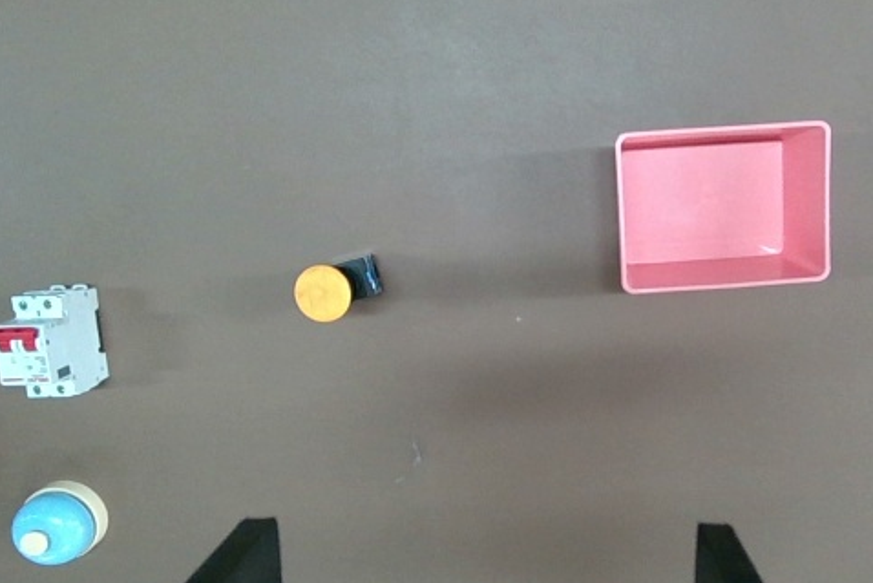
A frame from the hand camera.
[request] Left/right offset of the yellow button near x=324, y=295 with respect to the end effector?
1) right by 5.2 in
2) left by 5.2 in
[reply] 2)
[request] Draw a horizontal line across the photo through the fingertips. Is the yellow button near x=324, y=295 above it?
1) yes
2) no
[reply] 1)
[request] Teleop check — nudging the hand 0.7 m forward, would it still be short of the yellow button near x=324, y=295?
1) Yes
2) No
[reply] 2)
